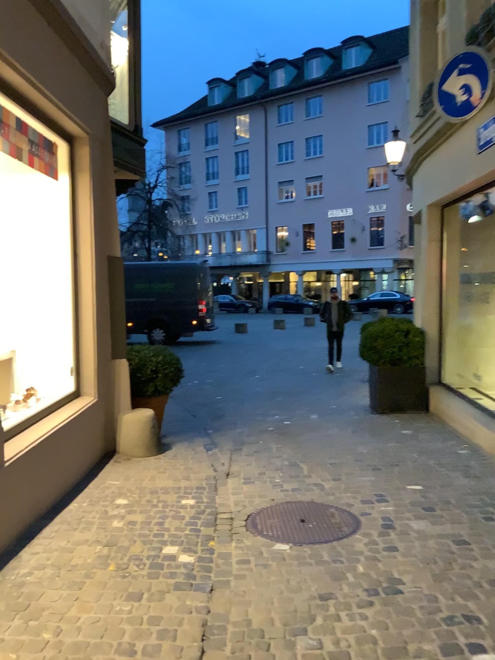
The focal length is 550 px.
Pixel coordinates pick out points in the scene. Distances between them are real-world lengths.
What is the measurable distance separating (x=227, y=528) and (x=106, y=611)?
107 cm

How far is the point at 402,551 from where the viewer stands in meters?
3.00

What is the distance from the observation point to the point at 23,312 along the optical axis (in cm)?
473

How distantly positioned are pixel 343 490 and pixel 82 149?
141 inches

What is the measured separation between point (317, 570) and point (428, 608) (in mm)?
599

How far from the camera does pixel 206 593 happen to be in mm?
2645

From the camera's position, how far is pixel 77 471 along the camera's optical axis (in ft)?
14.2

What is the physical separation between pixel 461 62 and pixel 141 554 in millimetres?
4158

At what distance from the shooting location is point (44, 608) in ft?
8.16

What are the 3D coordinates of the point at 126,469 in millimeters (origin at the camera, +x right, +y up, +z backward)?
(-1014, -1237, -4637)

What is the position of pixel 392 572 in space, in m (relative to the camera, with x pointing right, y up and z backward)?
(0.73, -1.26, -2.77)

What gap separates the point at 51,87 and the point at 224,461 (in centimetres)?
326

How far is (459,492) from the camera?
388 cm

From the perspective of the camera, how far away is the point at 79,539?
323 centimetres

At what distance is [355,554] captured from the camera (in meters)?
3.00

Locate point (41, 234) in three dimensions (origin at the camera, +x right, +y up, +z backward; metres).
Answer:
(-1.84, 0.79, -4.92)

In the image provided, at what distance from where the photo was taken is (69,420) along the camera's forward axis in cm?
414

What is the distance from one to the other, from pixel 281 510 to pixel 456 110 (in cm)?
332
